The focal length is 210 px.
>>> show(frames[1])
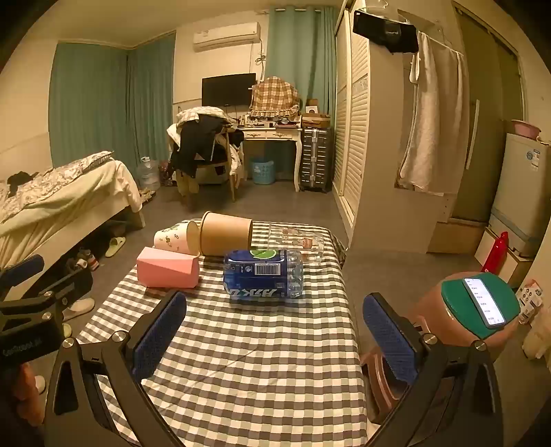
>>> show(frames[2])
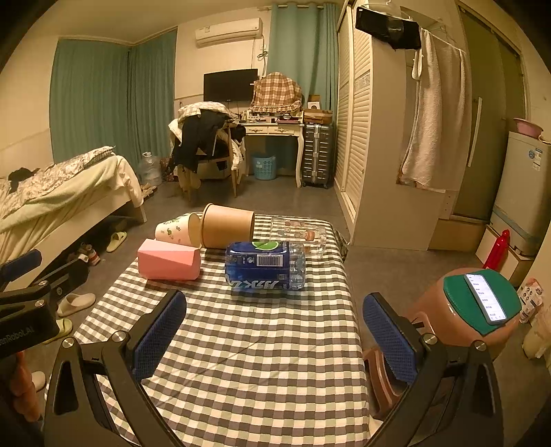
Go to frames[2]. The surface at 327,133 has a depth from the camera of 203 cm.
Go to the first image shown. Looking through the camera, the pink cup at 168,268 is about 29 cm away.
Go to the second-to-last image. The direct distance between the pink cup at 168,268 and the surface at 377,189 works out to 116 cm.
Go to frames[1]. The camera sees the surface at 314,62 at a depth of 195 cm.
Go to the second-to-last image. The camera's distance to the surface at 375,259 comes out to 124 cm.
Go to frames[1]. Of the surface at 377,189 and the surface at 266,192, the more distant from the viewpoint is the surface at 266,192.
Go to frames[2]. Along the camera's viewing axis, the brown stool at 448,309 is 31 cm out.
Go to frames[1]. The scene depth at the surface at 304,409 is 16 cm.
